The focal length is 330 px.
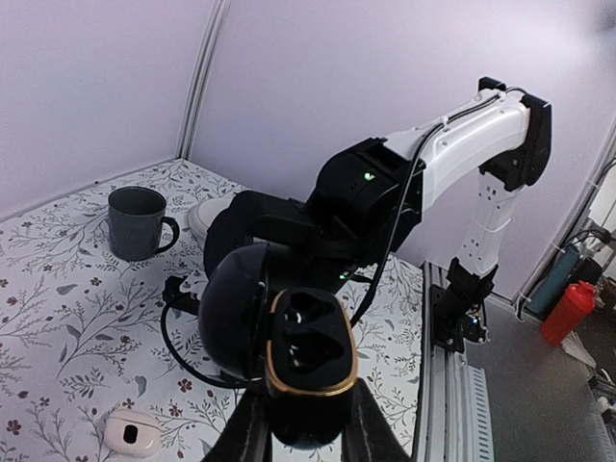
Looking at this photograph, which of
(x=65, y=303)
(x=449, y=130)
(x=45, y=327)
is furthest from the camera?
(x=65, y=303)

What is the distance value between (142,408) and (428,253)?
72.0 cm

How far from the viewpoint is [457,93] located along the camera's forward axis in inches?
24.77

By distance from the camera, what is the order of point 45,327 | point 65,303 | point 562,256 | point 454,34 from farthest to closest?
point 562,256 → point 454,34 → point 65,303 → point 45,327

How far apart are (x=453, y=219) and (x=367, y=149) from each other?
1.879 feet

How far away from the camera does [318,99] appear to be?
0.74 m

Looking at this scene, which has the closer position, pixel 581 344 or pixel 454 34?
pixel 454 34

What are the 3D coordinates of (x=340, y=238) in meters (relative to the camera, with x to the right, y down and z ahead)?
(0.026, 0.008, 0.244)

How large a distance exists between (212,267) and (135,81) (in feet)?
1.95

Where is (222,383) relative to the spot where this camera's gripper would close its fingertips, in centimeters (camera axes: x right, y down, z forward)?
(-9.3, 12.5, 24.1)

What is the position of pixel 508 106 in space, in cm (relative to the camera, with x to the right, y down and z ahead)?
(21.4, -12.7, 28.4)

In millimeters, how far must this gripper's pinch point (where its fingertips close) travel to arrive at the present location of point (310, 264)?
149

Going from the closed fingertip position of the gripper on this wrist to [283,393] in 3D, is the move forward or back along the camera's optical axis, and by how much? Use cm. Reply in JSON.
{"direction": "back", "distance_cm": 2.8}

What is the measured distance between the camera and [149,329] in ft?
1.20

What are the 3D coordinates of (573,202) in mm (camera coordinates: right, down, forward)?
(648, -59, 610)

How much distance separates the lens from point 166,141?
2.673 ft

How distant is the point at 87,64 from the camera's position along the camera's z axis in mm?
464

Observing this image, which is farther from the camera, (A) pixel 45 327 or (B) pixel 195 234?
(B) pixel 195 234

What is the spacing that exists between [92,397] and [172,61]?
0.72m

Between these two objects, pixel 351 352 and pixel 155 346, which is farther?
pixel 155 346

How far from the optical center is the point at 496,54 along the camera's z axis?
566mm

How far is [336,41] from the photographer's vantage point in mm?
673

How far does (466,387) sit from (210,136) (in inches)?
33.15

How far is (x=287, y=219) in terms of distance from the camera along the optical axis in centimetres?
21.8

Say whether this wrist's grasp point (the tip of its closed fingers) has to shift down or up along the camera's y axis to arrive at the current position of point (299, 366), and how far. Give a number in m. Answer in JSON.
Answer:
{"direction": "up", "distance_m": 0.019}

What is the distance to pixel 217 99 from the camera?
0.82 meters
